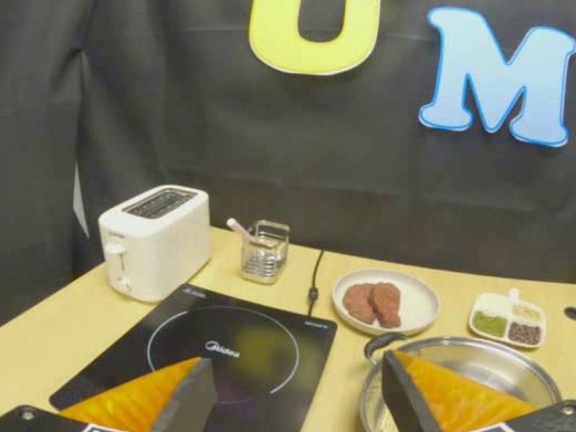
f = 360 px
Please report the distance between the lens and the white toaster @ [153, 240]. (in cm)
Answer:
The white toaster @ [153, 240] sits about 57.7cm away.
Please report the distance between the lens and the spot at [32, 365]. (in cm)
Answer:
The spot at [32, 365] sits about 39.9cm away.
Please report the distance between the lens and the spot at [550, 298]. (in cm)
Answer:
The spot at [550, 298] sits about 66.2cm away.
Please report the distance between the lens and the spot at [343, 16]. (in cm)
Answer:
The spot at [343, 16] sits about 68.8cm away.
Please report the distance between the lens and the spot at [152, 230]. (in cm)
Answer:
The spot at [152, 230] sits about 57.5cm away.
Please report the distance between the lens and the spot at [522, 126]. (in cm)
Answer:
The spot at [522, 126] sits about 66.6cm away.
